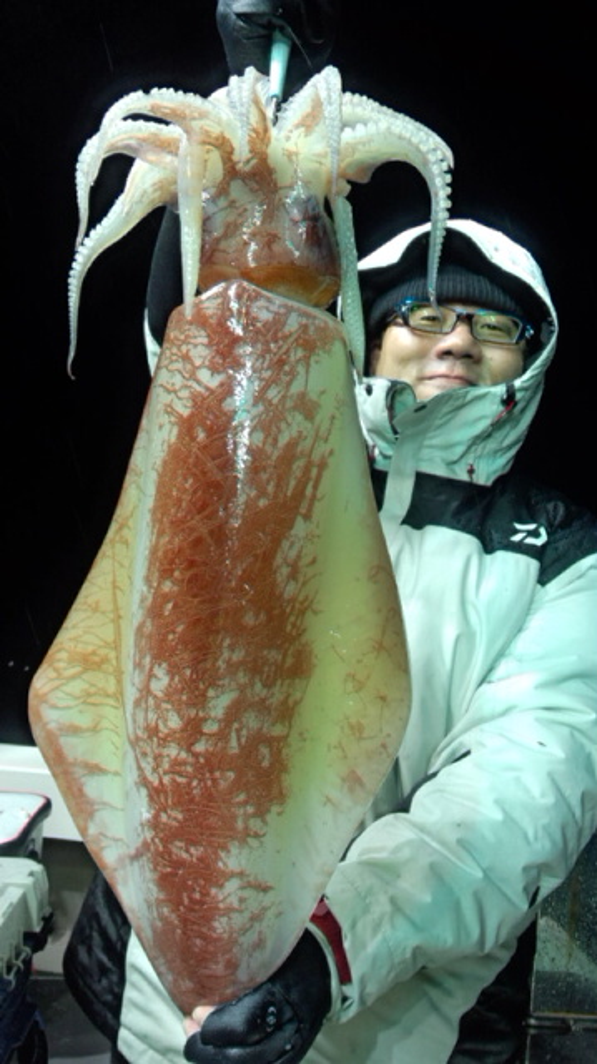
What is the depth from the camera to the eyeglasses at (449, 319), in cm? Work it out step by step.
Edge pixels: (394, 313), (534, 334)
True size across the view ≈ 15.4 cm
Size in pixels = √((534 - 394)² + (334 - 313)²) = 142 px
Focal length ≈ 790 px
Depth = focal length · true size / size in pixels = 790 · 15.4 / 142 = 85.7 cm
